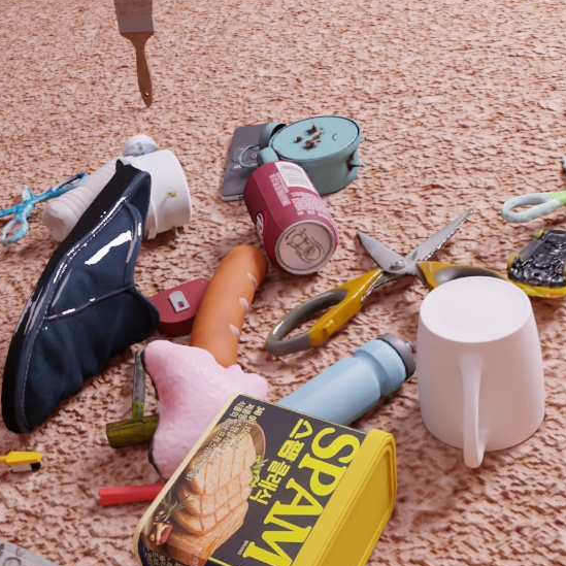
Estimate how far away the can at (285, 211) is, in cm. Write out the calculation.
Edge pixels: (263, 164), (317, 271)
Real span across the line of sight ≈ 10.6 cm
Span in the image = sqrt((317 - 263)^2 + (271 - 164)^2) = 120 px
Focal length ≈ 950 px
Distance from the camera = focal length * real span / span in the image = 950 * 10.6 / 120 = 83.9 cm
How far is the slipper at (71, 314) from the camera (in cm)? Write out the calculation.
Edge pixels: (150, 199), (1, 405)
Real span across the line of sight ≈ 20.6 cm
Span in the image = sqrt((150 - 1)^2 + (405 - 199)^2) = 254 px
Distance from the camera = focal length * real span / span in the image = 950 * 20.6 / 254 = 77.0 cm
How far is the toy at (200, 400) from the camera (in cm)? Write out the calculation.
Edge pixels: (168, 340), (168, 478)
Real span across the line of sight ≈ 9.7 cm
Span in the image = 478 - 340 = 138 px
Distance from the camera = focal length * real span / span in the image = 950 * 9.7 / 138 = 66.8 cm
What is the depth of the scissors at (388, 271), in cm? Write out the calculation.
Edge pixels: (268, 352), (490, 271)
Real span across the line of sight ≈ 18.4 cm
Span in the image = sqrt((490 - 268)^2 + (352 - 271)^2) = 236 px
Distance from the camera = focal length * real span / span in the image = 950 * 18.4 / 236 = 74.1 cm
